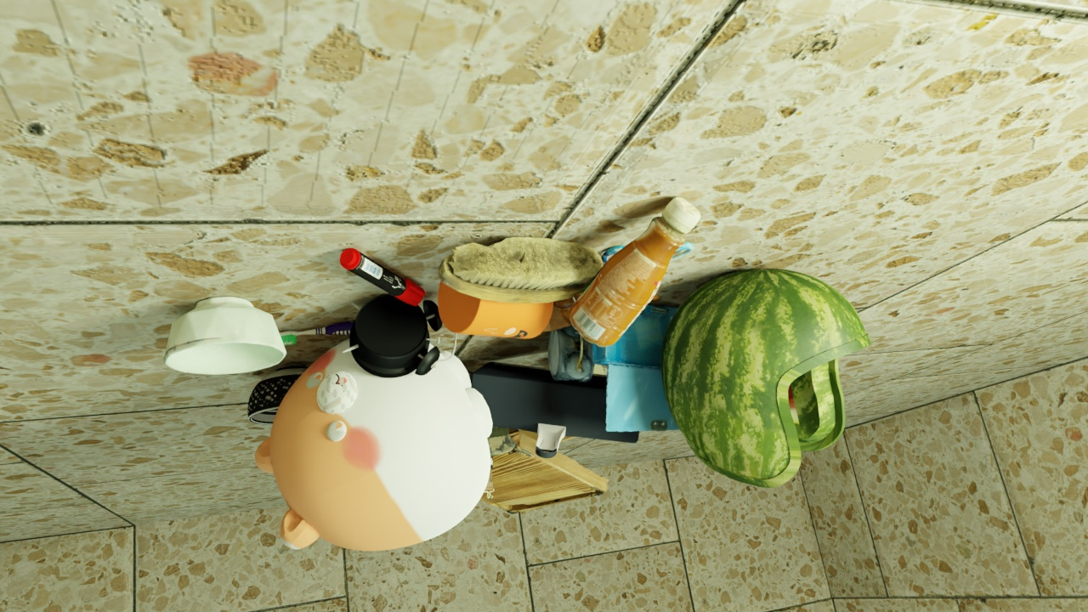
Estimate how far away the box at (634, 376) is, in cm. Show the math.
Opposite edges: (648, 305), (649, 430)
True span across the view ~ 16.7 cm
Span in the image = sqrt((649 - 648)**2 + (430 - 305)**2) = 125 px
Focal length ~ 780 px
Depth = focal length * true span / span in the image = 780 * 16.7 / 125 = 104.2 cm
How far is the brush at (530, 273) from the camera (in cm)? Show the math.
Opposite edges: (439, 267), (601, 267)
True span across the view ~ 16.0 cm
Span in the image = 601 - 439 = 162 px
Depth = focal length * true span / span in the image = 780 * 16.0 / 162 = 77.0 cm
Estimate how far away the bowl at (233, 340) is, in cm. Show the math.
Opposite edges: (166, 346), (285, 346)
True span across the view ~ 12.4 cm
Span in the image = 285 - 166 = 119 px
Depth = focal length * true span / span in the image = 780 * 12.4 / 119 = 81.3 cm
